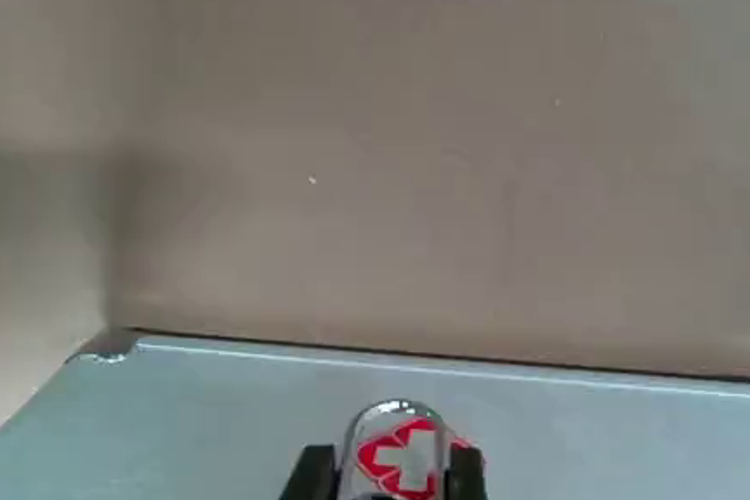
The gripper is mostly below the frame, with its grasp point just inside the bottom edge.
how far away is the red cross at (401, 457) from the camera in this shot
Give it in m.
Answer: 0.165 metres
